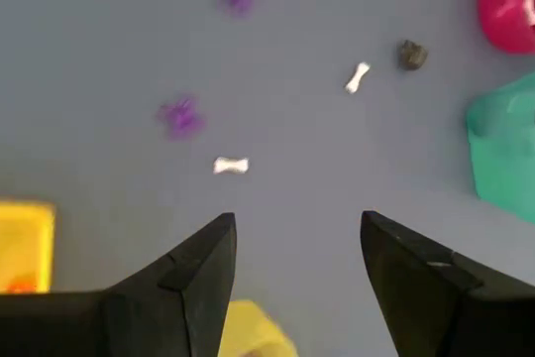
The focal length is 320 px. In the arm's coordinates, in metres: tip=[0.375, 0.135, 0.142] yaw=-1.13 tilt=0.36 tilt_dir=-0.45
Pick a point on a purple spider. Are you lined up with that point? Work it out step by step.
Purple spider: pixel (181, 117)
Going straight down, the gripper lands at: (228, 177)
Offset right in the image ~ -0.032 m
Offset up in the image ~ 0.044 m
Image right, in the arm's axes = (cos(yaw), sin(yaw)) = (cos(-1.13), sin(-1.13)) = (0.427, -0.904)
Image up, in the arm's axes = (-sin(yaw), cos(yaw)) = (0.904, 0.427)
Move = offset right * image right + offset up * image up = -0.032 * (0.427, -0.904) + 0.044 * (0.904, 0.427) = (0.026, 0.048) m
Target = tip + move = (0.375, 0.135) + (0.026, 0.048) = (0.401, 0.183) m
Distance to move = sqrt(0.026**2 + 0.048**2) = 0.055 m
Lined up (within 0.02 m)? 0.055 >= 0.02, so no
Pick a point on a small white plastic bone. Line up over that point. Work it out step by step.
Small white plastic bone: pixel (225, 165)
Going straight down, the gripper lands at: (228, 177)
Offset right in the image ~ -0.002 m
Offset up in the image ~ 0.010 m
Image right, in the arm's axes = (cos(yaw), sin(yaw)) = (cos(-1.13), sin(-1.13)) = (0.427, -0.904)
Image up, in the arm's axes = (-sin(yaw), cos(yaw)) = (0.904, 0.427)
Move = offset right * image right + offset up * image up = -0.002 * (0.427, -0.904) + 0.010 * (0.904, 0.427) = (0.008, 0.006) m
Target = tip + move = (0.375, 0.135) + (0.008, 0.006) = (0.383, 0.141) m
Distance to move = sqrt(0.008**2 + 0.006**2) = 0.010 m
Lined up before the move (within 0.02 m)? 0.010 < 0.02, so yes
